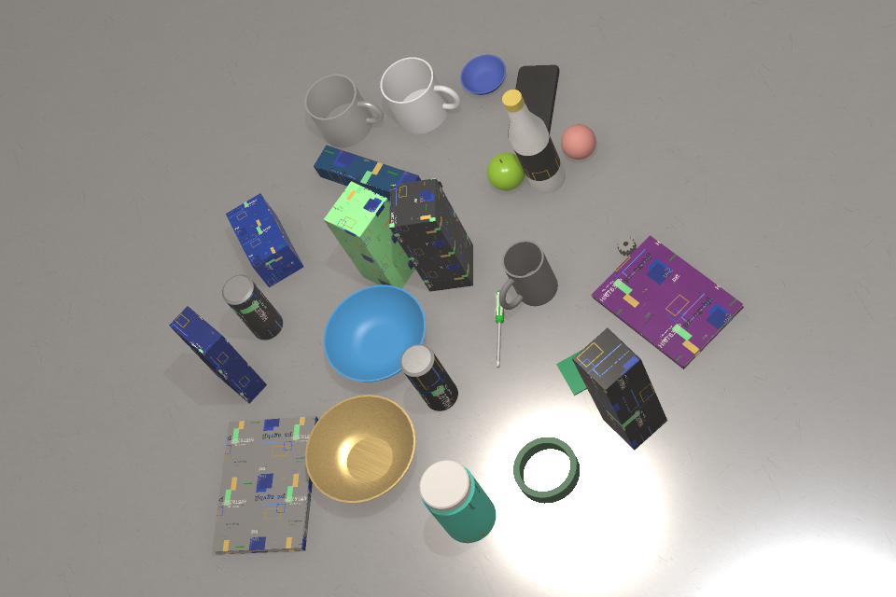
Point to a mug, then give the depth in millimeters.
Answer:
(527, 275), 2498 millimeters

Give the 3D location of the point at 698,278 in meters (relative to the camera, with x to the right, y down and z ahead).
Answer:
(0.379, -0.030, 2.507)

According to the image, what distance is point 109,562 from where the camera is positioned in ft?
8.48

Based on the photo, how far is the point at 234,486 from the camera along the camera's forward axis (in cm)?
256.7

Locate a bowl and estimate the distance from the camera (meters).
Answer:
(360, 449), 2.545 meters

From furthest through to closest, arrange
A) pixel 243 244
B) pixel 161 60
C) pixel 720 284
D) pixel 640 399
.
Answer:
pixel 161 60 → pixel 243 244 → pixel 720 284 → pixel 640 399

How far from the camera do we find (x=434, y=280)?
2.61 meters

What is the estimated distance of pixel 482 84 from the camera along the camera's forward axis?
2805 millimetres

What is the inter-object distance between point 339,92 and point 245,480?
703 mm

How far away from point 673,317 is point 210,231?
32.69 inches

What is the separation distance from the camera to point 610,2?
2.81 m

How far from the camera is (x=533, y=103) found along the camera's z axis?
9.026 ft

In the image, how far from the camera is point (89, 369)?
9.082 ft

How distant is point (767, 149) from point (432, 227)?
55.0 centimetres

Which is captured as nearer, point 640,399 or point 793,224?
point 640,399

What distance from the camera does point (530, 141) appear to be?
2545 millimetres

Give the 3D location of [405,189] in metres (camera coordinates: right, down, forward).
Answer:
(-0.064, -0.164, 2.496)

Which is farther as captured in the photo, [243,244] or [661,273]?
[243,244]

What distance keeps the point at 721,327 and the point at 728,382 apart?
9.0cm
